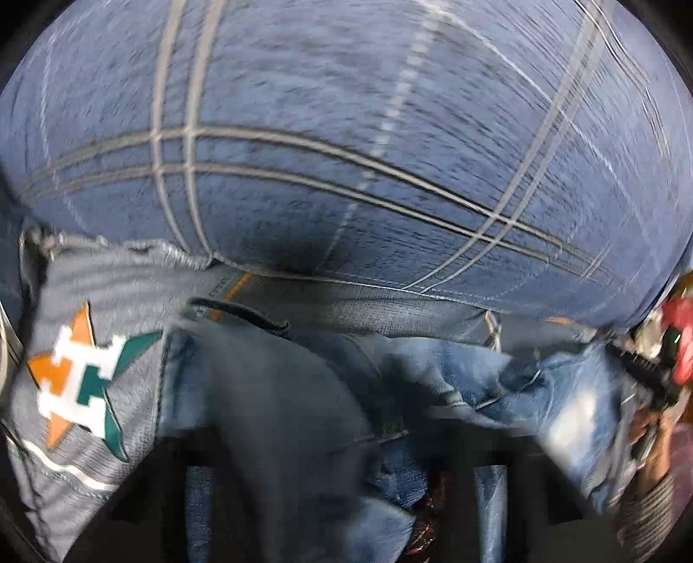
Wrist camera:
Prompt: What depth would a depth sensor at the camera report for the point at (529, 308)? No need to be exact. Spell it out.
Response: twenty-two centimetres

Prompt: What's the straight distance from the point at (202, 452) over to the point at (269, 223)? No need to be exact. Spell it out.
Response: ten centimetres

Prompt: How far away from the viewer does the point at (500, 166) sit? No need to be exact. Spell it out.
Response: ten centimetres

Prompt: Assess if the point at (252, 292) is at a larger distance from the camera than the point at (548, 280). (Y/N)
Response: N

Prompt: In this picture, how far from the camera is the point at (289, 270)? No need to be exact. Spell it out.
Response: fifteen centimetres

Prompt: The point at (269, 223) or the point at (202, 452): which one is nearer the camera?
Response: the point at (202, 452)

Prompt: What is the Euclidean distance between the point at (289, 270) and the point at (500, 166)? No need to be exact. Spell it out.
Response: thirteen centimetres

